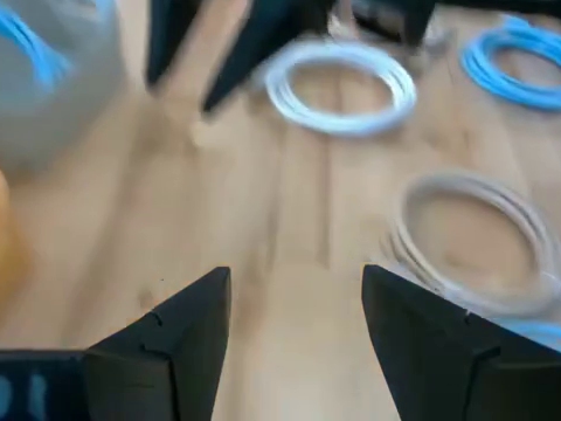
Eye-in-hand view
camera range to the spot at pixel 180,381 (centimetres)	6.3
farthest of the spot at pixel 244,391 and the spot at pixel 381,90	spot at pixel 381,90
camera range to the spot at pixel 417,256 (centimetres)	28.7
